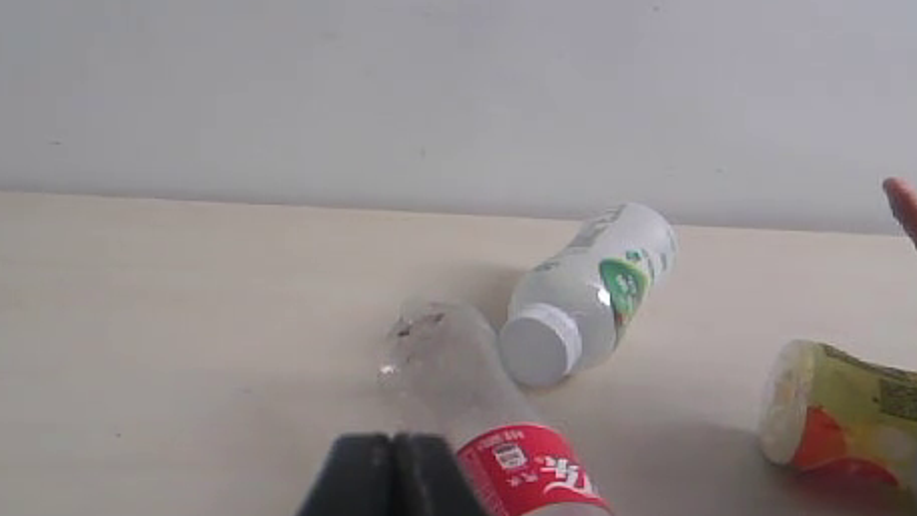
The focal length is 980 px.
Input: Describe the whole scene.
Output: A clear bottle with a red label, a white bottle with a green label and a yellowish container lie on their sides on a pale surface. A plain, light grey wall is behind them. Dark gripper tips show at the bottom edge, and what looks like a fingertip shows at the right edge.
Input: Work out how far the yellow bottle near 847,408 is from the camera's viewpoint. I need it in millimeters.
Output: 465
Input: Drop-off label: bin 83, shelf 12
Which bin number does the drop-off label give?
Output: The label gives bin 83.
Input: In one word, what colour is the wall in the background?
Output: Grey
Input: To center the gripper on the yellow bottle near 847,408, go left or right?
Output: right
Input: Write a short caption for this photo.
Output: Plastic containers lying on a table
